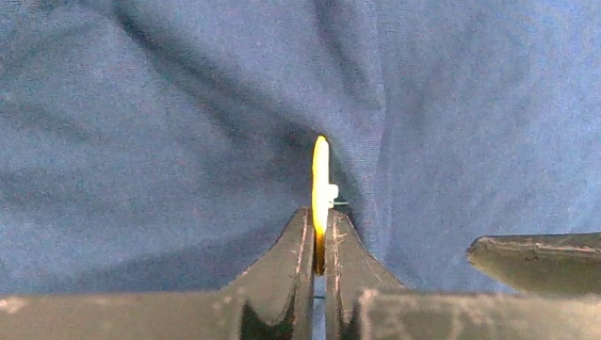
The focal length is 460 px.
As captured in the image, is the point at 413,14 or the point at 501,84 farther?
the point at 501,84

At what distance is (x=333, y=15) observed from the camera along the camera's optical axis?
0.169 meters

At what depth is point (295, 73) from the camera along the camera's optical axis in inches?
6.53

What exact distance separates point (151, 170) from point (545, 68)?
18.1 centimetres

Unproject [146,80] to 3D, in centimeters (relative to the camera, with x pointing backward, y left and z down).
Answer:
(-15.1, 5.0, -2.9)

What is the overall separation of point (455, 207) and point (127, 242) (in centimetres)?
13.9

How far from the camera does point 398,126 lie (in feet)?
0.625

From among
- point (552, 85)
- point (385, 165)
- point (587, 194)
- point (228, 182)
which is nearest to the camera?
point (228, 182)

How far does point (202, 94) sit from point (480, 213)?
0.456 ft

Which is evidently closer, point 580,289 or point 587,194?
point 580,289

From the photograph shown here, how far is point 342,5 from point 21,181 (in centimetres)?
12.2

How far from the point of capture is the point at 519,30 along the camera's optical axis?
7.98 inches

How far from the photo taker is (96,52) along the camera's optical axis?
5.68 inches

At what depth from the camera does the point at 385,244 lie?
0.637ft

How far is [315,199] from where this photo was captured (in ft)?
0.425

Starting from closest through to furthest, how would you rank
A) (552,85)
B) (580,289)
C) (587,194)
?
(580,289) → (552,85) → (587,194)

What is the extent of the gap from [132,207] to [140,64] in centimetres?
4.7

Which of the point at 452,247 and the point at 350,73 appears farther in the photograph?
the point at 452,247

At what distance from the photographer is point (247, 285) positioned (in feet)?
0.286

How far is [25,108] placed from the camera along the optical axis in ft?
0.464

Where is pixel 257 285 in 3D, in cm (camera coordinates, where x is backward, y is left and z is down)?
(-8.7, 0.8, 2.1)

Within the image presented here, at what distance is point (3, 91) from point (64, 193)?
1.36 inches

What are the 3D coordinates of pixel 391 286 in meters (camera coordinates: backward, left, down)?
(-0.085, -0.017, 0.022)
